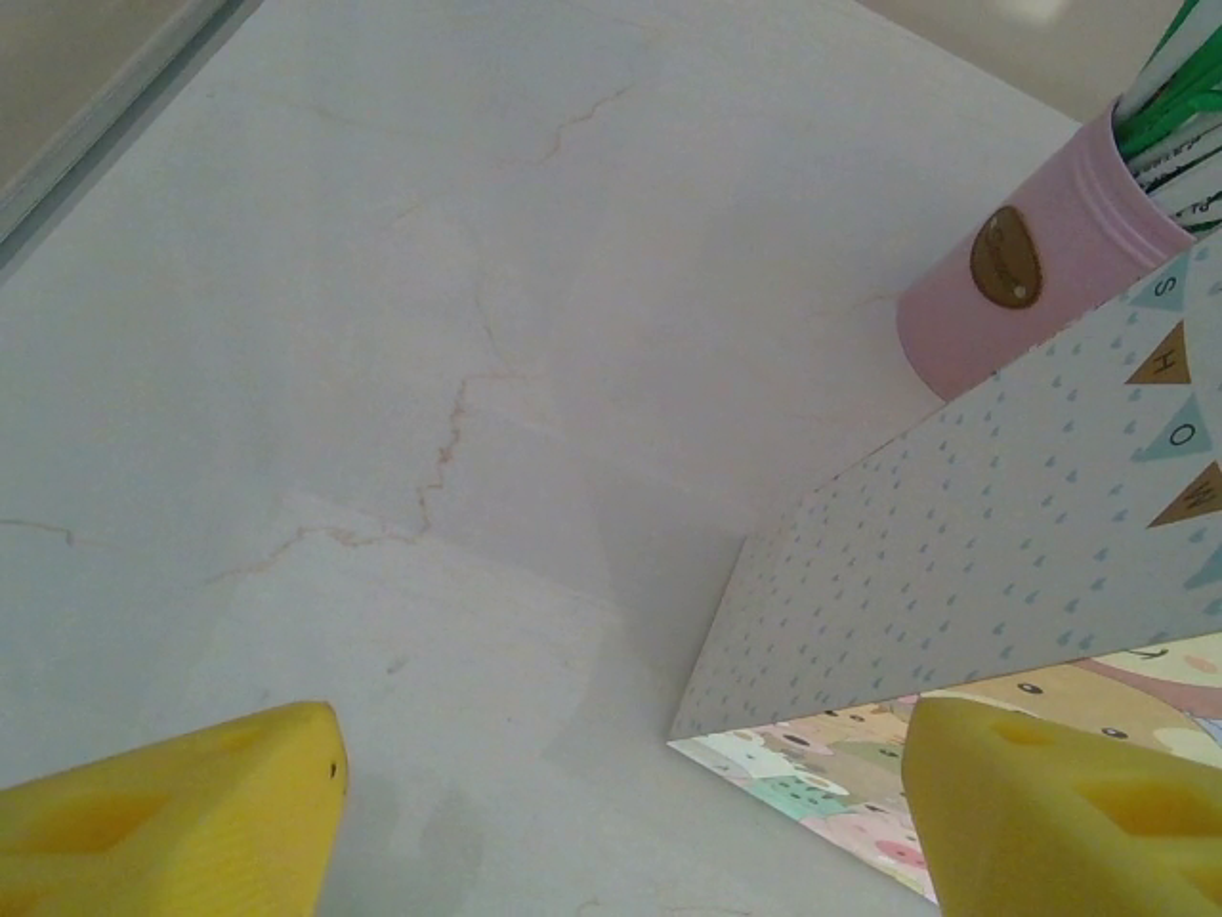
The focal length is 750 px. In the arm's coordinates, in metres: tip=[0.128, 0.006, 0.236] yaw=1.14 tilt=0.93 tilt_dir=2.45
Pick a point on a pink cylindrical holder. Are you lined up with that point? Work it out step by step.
Pink cylindrical holder: at (1079, 234)
Going straight down, the gripper lands at: (441, 786)
Error right in the image ≈ 0.262 m
Error up in the image ≈ 0.232 m
Image right, in the arm's axes = (cos(yaw), sin(yaw)) = (cos(1.14), sin(1.14)) = (0.418, 0.909)
Image up, in the arm's axes = (-sin(yaw), cos(yaw)) = (-0.909, 0.418)
Move = error right * image right + error up * image up = 0.262 * (0.418, 0.909) + 0.232 * (-0.909, 0.418) = (-0.101, 0.335) m
Goal = tip + move = (0.128, 0.006) + (-0.101, 0.335) = (0.027, 0.341) m
Length of the move = sqrt((-0.101)^2 + 0.335^2) = 0.350 m
Lined up (within 0.02 m)? 0.350 >= 0.02, so no
